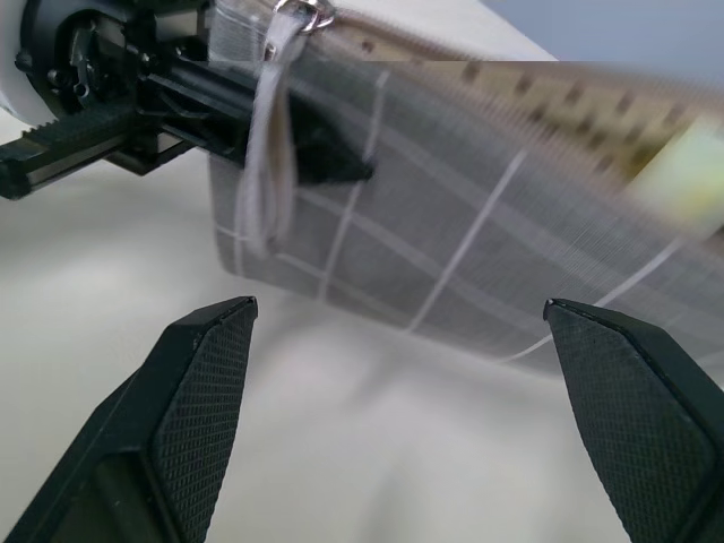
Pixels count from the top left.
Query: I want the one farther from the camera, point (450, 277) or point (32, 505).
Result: point (450, 277)
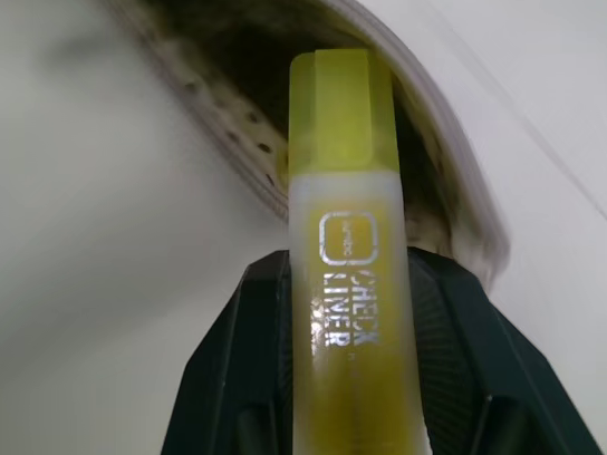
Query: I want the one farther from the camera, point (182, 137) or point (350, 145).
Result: point (182, 137)
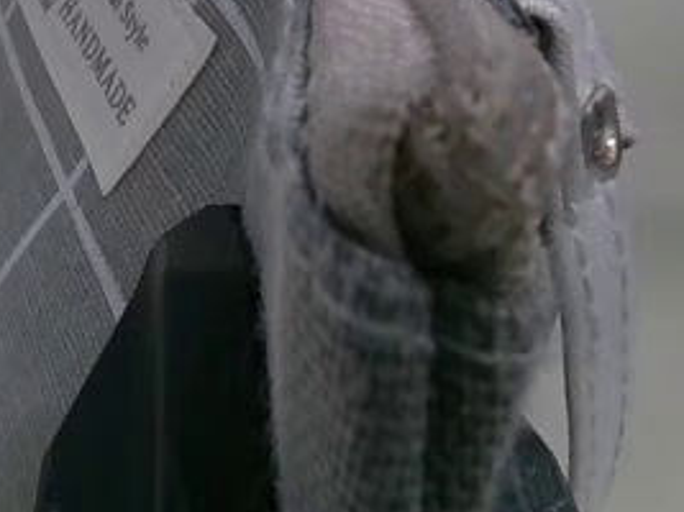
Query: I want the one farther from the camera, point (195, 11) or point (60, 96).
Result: point (60, 96)
